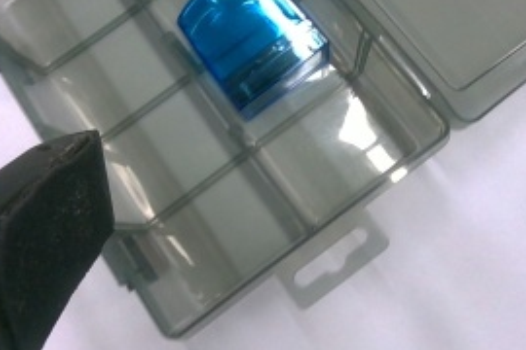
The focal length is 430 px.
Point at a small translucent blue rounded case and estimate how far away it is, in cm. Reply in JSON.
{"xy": [260, 45], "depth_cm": 18.4}
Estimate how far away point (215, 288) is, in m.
0.189
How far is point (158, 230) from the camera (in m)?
0.196
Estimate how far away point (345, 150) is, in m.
0.196
